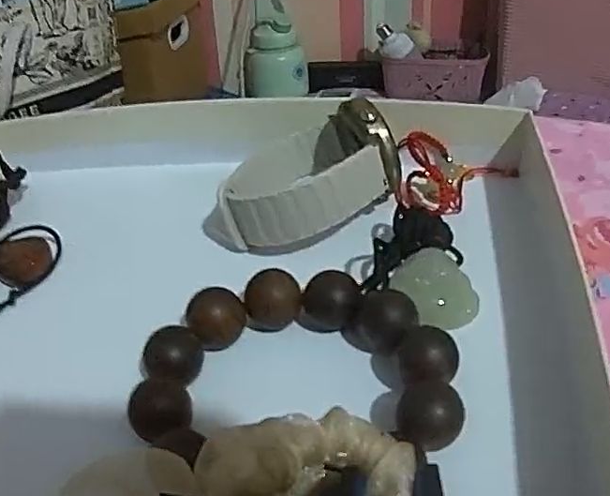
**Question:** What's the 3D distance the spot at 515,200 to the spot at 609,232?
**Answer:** 4.3 centimeters

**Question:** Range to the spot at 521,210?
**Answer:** 22.6 centimeters

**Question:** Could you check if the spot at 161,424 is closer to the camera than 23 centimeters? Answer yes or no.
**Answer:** yes

